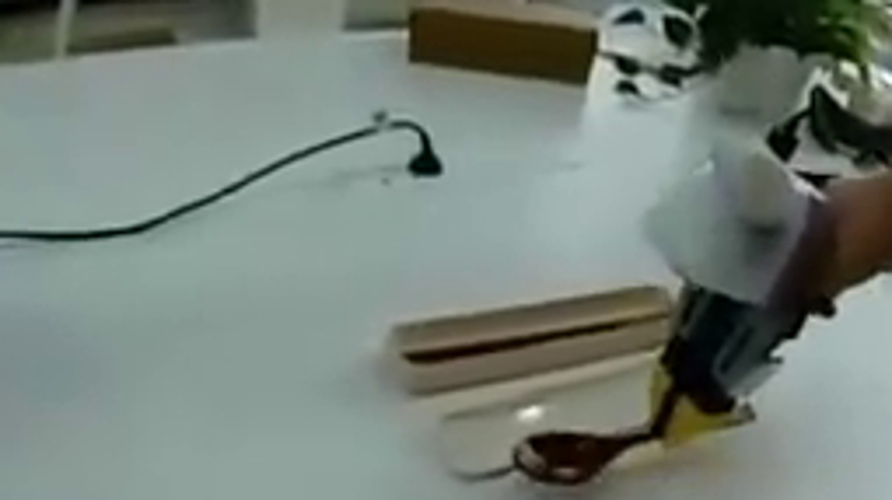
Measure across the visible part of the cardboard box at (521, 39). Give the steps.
Real size ≈ 30.7 cm
Edge pixels: (409, 24), (596, 49)
Apparent size = sqrt((596 - 409)^2 + (49 - 24)^2) = 189 px
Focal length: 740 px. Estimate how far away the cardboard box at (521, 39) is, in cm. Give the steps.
Distance = focal length * real size / apparent size = 740 * 30.7 / 189 = 120.2 cm
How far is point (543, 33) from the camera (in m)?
1.153
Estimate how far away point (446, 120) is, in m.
0.969
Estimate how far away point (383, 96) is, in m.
1.032
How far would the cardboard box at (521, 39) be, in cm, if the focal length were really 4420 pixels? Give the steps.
Distance = focal length * real size / apparent size = 4420 * 30.7 / 189 = 718.0 cm
